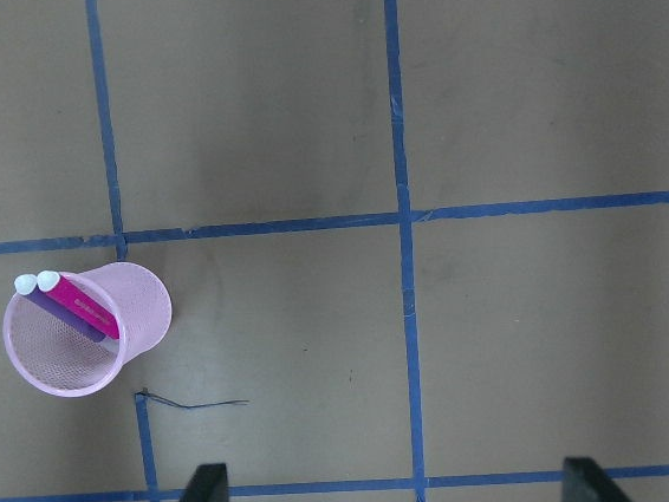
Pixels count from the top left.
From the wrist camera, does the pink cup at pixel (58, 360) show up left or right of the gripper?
Left.
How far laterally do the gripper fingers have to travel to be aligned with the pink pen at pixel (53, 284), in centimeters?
21.0 cm to the left.
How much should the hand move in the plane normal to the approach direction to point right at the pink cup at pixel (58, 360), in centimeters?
24.0 cm to the left and 3.8 cm down.
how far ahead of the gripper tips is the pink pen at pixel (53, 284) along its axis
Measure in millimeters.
208 mm.
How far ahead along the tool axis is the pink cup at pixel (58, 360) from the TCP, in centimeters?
26.3 cm.
